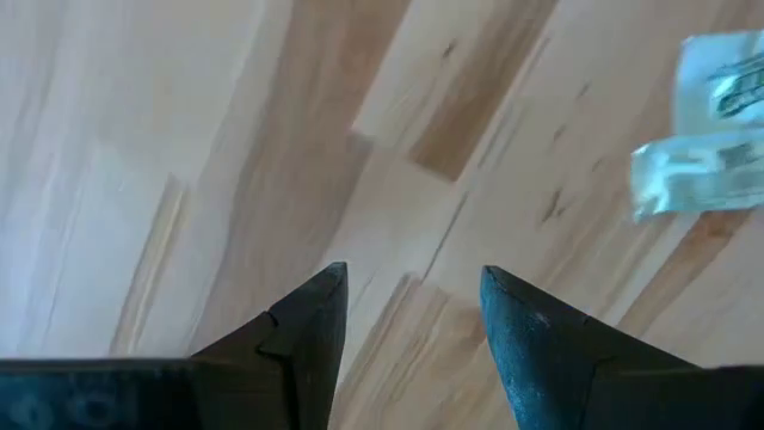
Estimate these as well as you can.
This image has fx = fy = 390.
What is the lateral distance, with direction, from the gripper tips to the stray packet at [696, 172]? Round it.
Right: 10 cm
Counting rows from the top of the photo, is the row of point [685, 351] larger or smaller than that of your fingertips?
Larger
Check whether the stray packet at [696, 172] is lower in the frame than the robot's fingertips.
No
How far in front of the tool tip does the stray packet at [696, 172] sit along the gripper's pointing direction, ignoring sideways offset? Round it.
4 cm
